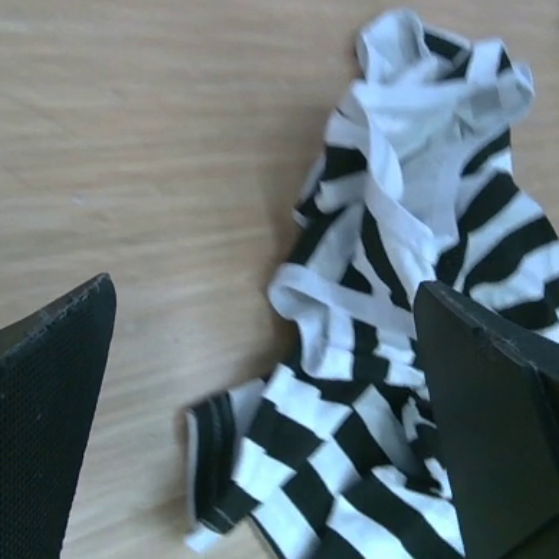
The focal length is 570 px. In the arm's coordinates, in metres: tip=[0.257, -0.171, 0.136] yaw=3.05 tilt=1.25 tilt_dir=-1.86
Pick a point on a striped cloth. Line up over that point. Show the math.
Striped cloth: at (319, 450)
Going straight down, the gripper lands at: (130, 337)
Offset right in the picture ≈ 0.099 m
Offset up in the picture ≈ -0.050 m
Picture right, in the arm's axes = (cos(yaw), sin(yaw)) = (cos(3.05), sin(3.05)) = (-0.996, 0.091)
Picture up, in the arm's axes = (-sin(yaw), cos(yaw)) = (-0.091, -0.996)
Move = offset right × picture right + offset up × picture up = 0.099 × (-0.996, 0.091) + (-0.050) × (-0.091, -0.996) = (-0.094, 0.059) m
Goal = tip + move = (0.257, -0.171) + (-0.094, 0.059) = (0.163, -0.112) m
Length of the move = √((-0.094)² + 0.059²) = 0.111 m
Lined up before the move (within 0.02 m)? 0.111 ≥ 0.02, so no
